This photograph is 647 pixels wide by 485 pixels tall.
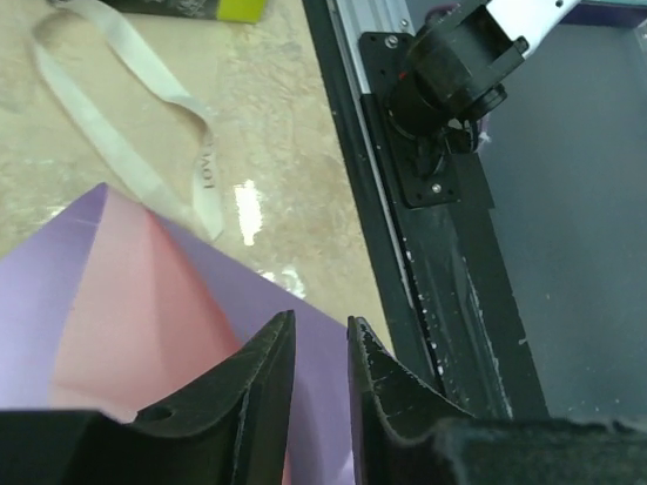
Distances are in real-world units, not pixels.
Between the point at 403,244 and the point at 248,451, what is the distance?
1.238 feet

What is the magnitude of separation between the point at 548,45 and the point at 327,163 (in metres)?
0.39

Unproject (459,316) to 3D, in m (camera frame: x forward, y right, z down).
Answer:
(0.448, 0.136, 0.073)

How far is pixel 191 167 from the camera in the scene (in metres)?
0.40

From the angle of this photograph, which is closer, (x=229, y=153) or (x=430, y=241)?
(x=229, y=153)

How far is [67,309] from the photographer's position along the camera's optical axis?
332mm

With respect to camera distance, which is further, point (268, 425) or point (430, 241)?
point (430, 241)

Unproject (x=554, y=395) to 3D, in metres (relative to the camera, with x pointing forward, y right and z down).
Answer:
(0.460, 0.241, 0.159)

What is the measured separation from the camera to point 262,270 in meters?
0.40

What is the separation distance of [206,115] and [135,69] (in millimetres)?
69

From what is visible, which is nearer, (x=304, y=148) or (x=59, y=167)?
(x=59, y=167)

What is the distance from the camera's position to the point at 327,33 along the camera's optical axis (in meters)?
0.49

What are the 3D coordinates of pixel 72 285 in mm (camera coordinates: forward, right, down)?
(340, -183, 32)

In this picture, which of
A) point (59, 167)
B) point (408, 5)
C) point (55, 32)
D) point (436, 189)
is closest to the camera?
point (59, 167)

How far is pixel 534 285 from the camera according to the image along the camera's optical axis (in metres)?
0.49

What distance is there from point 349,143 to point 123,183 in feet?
0.70

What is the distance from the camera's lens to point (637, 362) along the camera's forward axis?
511 millimetres

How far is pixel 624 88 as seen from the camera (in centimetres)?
63.6

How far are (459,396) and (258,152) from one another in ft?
0.97

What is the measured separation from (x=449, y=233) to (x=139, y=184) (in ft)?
0.97

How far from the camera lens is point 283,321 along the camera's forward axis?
5.31 inches

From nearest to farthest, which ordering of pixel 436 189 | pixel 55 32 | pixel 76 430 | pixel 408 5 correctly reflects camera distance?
pixel 76 430, pixel 55 32, pixel 436 189, pixel 408 5

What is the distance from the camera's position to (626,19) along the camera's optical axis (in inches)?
25.59
